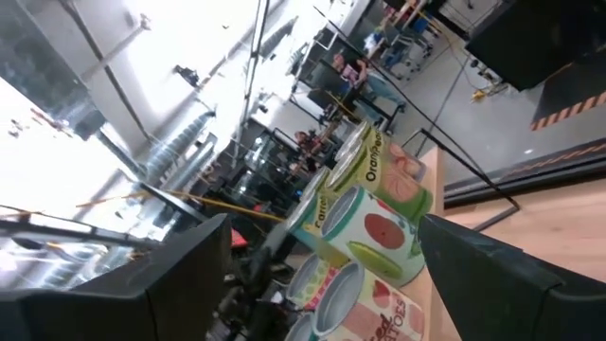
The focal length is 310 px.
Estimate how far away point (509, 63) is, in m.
2.120
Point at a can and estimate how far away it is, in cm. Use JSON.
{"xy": [365, 312], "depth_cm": 21.1}
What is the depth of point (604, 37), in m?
1.760
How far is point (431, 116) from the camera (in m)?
3.533
